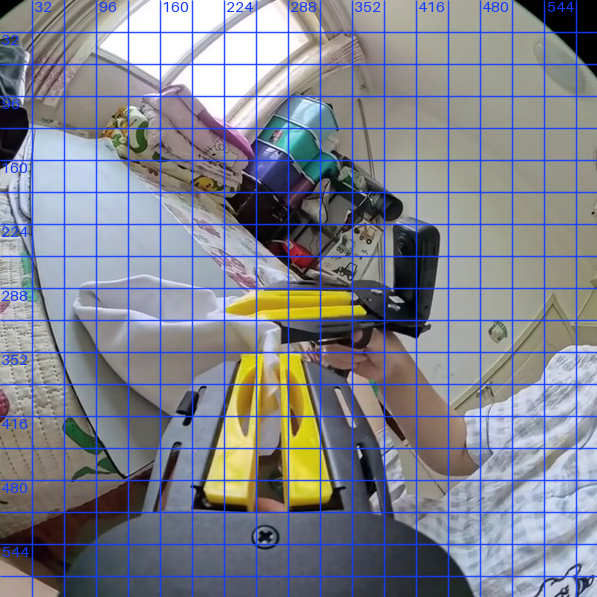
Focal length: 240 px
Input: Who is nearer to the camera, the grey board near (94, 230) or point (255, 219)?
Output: the grey board near (94, 230)
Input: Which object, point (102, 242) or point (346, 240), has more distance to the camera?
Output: point (346, 240)
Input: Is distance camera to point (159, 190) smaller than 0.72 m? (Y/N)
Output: N
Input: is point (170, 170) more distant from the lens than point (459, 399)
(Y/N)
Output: N
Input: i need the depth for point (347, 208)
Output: 4.01 m
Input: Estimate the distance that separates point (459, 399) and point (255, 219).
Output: 4.35 m
